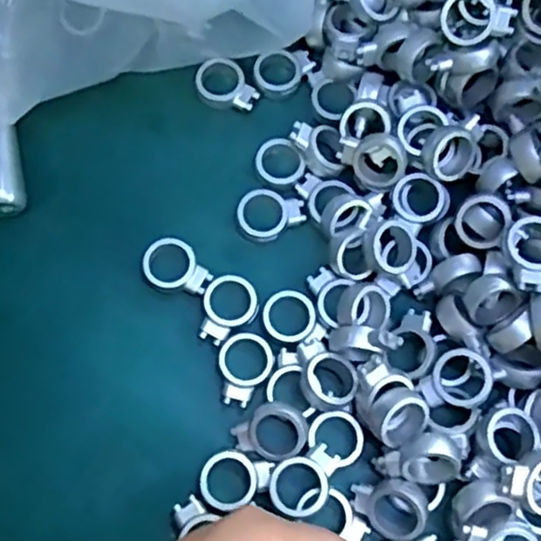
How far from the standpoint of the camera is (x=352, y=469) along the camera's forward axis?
1.004ft

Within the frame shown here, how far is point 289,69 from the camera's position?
36.6cm

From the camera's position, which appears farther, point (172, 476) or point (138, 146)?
point (138, 146)

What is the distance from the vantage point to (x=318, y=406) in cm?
30.5

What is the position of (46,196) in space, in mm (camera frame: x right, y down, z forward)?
(-114, -37, 341)

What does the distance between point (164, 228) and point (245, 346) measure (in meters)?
0.074

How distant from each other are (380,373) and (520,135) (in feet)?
0.438

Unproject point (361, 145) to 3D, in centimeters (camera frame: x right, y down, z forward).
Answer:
(4.5, -6.1, 33.1)

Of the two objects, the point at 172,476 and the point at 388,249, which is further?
the point at 388,249

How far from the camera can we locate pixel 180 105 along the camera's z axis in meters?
0.358

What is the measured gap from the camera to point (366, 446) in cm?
30.6

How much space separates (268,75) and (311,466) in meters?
0.208

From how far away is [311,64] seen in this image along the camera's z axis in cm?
36.4

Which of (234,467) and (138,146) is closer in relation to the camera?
(234,467)

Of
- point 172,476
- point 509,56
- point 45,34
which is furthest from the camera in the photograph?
point 45,34

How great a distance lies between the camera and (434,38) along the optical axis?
12.96 inches

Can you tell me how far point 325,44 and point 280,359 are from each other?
6.65 inches

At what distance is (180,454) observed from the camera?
303mm

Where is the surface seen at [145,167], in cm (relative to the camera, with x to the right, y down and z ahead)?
(-6.5, -5.3, 34.9)

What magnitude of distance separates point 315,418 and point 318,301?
56 millimetres

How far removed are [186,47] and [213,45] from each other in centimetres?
1.5

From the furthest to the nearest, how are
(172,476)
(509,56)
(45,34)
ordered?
(45,34), (509,56), (172,476)

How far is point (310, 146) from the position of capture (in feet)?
1.114
